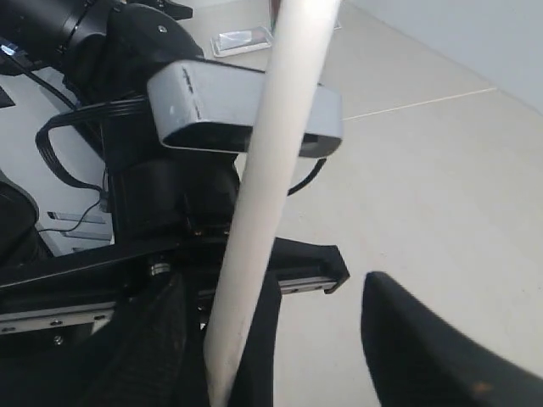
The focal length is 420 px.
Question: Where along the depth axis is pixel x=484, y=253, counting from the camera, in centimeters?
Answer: 46.9 cm

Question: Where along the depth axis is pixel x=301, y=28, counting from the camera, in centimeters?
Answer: 7.4 cm

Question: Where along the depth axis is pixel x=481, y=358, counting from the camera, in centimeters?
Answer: 7.6 cm

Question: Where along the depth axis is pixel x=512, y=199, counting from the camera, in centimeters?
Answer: 53.5 cm

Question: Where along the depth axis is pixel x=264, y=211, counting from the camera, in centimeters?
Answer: 8.9 cm

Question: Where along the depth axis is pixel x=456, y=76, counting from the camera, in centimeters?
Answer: 85.3 cm

